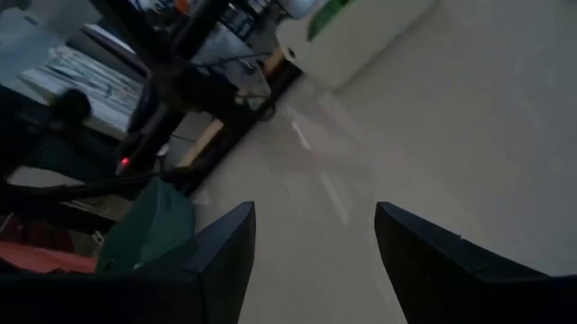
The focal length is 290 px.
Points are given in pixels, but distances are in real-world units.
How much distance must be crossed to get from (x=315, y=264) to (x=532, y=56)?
264 mm

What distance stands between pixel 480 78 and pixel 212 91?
0.388 m

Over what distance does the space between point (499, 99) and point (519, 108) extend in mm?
19

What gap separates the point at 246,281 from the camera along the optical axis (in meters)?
0.093

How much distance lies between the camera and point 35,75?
10.191 feet

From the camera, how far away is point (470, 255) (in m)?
0.067

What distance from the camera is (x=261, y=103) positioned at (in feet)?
1.718

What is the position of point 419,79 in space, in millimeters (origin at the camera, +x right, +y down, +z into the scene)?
(138, -91, 314)

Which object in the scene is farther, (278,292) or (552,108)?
(278,292)

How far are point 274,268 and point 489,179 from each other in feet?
0.757

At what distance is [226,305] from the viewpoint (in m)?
0.074

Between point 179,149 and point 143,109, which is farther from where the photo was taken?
point 143,109

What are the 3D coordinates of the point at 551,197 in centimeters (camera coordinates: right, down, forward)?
(16.9, 2.2, 18.8)

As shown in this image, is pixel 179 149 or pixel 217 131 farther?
pixel 179 149

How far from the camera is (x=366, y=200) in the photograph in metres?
0.290

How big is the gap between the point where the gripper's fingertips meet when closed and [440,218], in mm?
165

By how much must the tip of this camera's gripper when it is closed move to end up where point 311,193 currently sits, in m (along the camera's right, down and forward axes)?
(0.014, 0.016, 0.242)

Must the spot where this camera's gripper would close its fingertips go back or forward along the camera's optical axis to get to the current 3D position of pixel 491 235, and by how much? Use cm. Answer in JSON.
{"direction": "forward", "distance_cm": 9.2}

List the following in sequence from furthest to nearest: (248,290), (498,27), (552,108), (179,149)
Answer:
1. (179,149)
2. (248,290)
3. (498,27)
4. (552,108)

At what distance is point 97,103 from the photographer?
10.863 ft

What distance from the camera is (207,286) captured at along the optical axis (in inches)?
2.40

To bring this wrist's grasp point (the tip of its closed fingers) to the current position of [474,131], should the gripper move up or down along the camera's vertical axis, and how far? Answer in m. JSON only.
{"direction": "up", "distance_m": 0.045}

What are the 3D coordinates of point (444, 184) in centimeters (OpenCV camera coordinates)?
(12.7, 1.7, 24.2)

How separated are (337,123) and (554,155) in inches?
8.64

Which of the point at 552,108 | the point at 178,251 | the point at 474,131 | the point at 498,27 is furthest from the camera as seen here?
the point at 498,27

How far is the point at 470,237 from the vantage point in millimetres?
211

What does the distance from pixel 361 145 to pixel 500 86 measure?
13.6 cm
